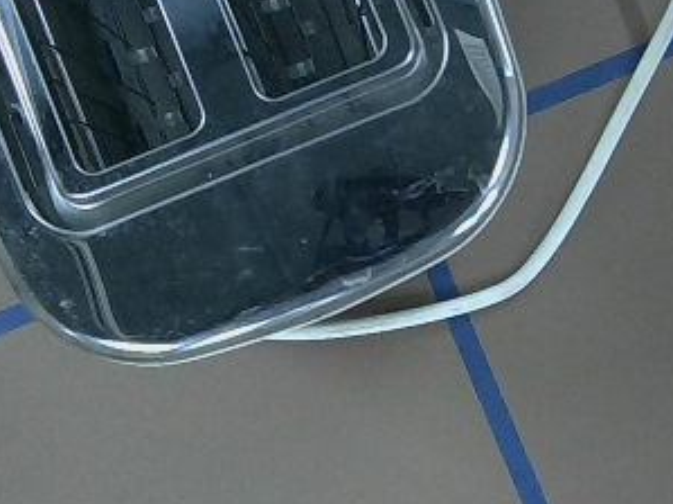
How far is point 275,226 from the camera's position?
277 millimetres

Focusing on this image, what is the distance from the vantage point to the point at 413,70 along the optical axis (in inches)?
10.80

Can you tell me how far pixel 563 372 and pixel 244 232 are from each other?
22.1cm

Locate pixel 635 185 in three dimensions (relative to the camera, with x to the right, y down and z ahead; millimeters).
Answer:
(129, -29, 450)

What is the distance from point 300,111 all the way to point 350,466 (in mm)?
226

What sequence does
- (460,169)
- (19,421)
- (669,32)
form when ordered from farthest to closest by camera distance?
(19,421) → (669,32) → (460,169)

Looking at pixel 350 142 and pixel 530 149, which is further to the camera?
pixel 530 149

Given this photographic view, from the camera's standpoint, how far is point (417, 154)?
27.4 cm

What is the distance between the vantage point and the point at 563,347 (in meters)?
0.45

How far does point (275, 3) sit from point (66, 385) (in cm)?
20.5

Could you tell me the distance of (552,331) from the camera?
1.484 ft

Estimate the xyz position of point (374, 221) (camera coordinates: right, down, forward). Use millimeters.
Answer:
(10, -8, 275)

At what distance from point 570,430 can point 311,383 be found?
0.11 m

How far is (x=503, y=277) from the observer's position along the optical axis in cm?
45.4

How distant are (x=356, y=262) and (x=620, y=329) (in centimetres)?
21.1

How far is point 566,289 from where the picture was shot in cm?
45.2

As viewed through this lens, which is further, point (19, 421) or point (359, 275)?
point (19, 421)

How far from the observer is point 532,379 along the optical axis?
0.45 m

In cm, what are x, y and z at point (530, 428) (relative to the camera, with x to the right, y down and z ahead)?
(8.4, 7.6, 45.3)

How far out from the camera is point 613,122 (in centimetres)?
44.7

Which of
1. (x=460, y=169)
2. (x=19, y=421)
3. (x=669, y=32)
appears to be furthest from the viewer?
(x=19, y=421)

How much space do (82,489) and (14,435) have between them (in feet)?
0.13

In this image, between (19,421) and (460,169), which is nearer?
(460,169)
